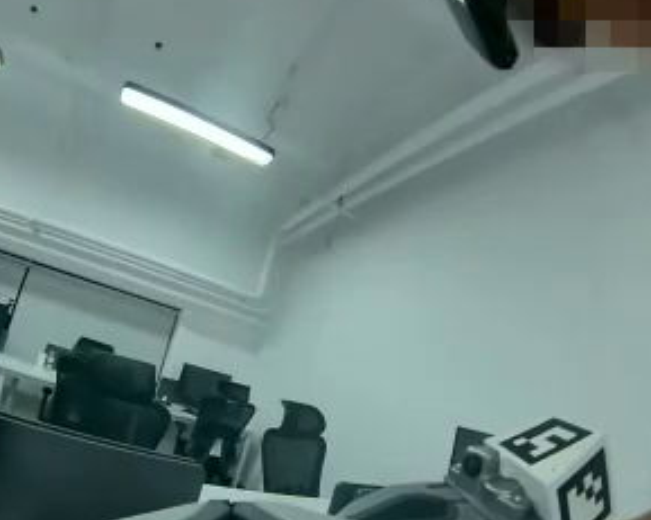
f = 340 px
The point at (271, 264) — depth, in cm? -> Looks like 369.8 cm.
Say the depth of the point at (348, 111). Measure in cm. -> Close to 286.7 cm.
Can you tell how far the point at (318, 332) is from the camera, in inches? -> It's 121.4 in away.
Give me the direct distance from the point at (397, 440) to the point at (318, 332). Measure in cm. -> My estimate is 132.7 cm.
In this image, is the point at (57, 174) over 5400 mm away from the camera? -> no
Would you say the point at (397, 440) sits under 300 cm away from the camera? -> yes
